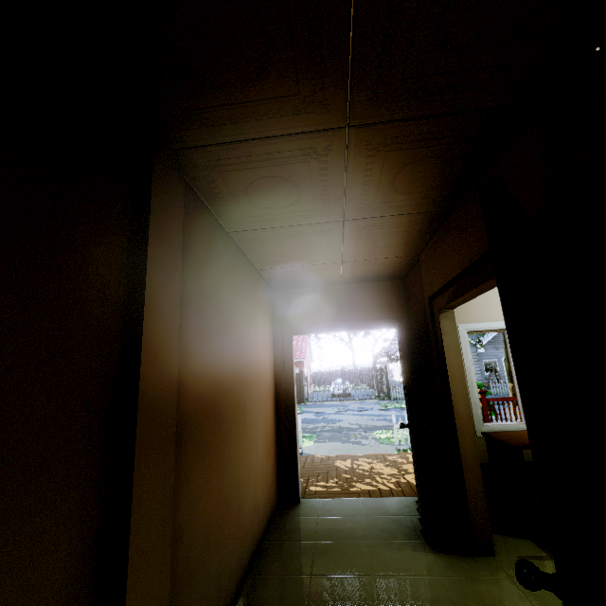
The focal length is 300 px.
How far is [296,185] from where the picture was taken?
2.01 m

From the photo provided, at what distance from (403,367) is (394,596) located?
178cm

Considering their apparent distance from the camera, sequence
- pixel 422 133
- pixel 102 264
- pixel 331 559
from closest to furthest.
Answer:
pixel 102 264
pixel 422 133
pixel 331 559

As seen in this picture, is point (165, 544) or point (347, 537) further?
point (347, 537)

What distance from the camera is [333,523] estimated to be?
3246mm

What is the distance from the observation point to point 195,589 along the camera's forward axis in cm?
163

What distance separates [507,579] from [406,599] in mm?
806

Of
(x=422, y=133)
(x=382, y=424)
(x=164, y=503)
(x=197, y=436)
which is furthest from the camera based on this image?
(x=382, y=424)

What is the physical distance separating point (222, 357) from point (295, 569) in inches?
74.9

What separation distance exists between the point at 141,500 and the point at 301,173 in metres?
1.85

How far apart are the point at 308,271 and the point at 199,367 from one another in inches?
84.5

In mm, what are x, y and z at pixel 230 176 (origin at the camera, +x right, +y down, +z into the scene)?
(-452, -789, 1891)

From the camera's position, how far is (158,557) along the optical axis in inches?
49.6

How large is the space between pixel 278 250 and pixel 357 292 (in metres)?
1.66

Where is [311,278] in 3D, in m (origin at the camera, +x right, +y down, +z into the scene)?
(0.11, -0.32, 4.06)

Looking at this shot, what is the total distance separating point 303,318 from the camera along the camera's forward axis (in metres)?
4.32

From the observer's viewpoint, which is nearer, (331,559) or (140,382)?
(140,382)

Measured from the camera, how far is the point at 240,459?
2490 mm

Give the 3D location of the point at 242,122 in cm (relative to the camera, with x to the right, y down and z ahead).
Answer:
(-30, -89, 149)

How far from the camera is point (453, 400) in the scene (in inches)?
111

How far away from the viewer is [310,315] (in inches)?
170

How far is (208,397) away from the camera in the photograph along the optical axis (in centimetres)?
199
